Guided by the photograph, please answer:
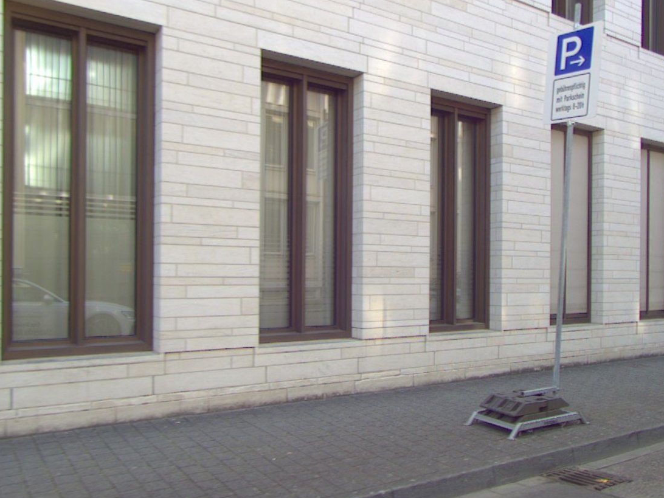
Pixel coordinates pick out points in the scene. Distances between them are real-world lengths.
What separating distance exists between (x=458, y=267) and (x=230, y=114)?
14.2 ft

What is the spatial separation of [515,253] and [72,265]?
5.87m

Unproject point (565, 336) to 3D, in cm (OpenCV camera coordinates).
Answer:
(357, 129, 918)

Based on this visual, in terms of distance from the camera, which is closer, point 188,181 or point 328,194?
point 188,181

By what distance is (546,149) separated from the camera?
932cm

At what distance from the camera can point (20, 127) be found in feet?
18.5

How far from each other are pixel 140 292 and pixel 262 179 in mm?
1981

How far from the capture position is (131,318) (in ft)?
19.4

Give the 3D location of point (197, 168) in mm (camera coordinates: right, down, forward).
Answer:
(-1334, -767, 5939)

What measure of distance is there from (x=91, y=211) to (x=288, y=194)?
2.15m

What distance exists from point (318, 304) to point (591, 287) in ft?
16.4

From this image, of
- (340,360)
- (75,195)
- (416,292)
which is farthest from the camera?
(416,292)

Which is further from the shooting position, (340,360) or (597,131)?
(597,131)

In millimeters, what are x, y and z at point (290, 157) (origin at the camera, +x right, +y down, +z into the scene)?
(-483, -1006, 6910)

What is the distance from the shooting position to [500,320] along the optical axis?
8392 millimetres

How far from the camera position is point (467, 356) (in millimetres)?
8000

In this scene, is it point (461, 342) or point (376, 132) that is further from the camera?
point (461, 342)

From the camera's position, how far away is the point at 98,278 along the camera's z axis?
592 cm

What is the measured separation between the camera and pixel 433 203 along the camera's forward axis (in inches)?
330

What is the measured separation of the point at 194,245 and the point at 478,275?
4.34 meters

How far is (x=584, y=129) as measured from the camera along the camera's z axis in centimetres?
985

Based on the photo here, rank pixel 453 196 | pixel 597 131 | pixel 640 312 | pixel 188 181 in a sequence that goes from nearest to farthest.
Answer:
1. pixel 188 181
2. pixel 453 196
3. pixel 597 131
4. pixel 640 312

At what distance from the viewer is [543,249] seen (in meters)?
8.89
